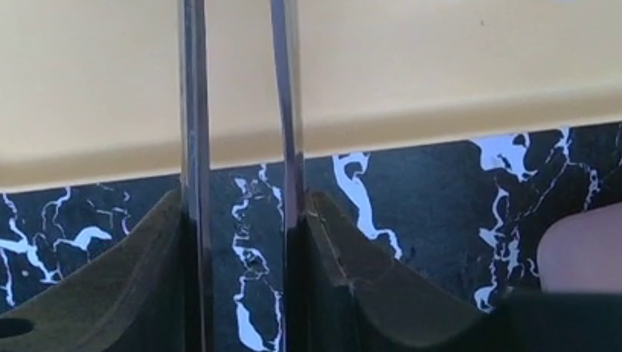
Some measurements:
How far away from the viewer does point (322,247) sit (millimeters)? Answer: 108 mm
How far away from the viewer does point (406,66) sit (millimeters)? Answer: 227 mm
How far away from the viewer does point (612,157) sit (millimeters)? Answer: 250 mm
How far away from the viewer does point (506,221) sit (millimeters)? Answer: 262 mm
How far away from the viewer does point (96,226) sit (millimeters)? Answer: 259 mm
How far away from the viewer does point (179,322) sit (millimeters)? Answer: 119 mm
